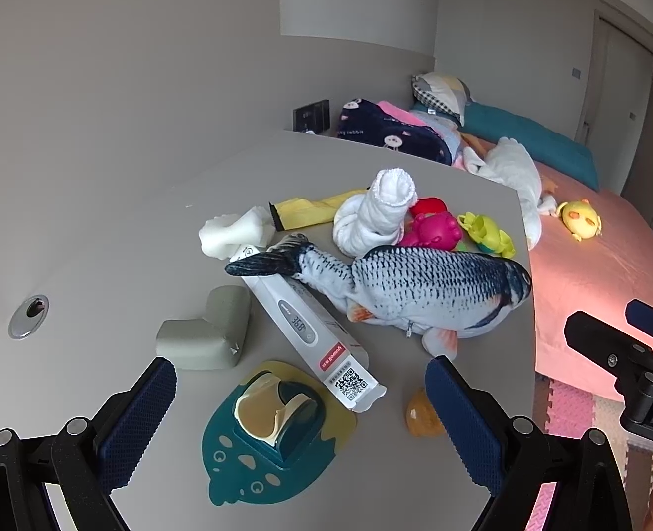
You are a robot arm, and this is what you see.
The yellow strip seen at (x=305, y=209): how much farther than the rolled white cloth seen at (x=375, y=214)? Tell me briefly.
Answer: Around 8.9 centimetres deeper.
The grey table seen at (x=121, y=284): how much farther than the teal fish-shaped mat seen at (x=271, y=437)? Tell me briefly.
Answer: Around 12.1 centimetres deeper.
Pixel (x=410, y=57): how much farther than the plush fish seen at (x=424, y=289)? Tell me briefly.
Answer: Around 122.8 centimetres deeper.
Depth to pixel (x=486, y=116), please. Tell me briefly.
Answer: I'd say 163.0 centimetres.
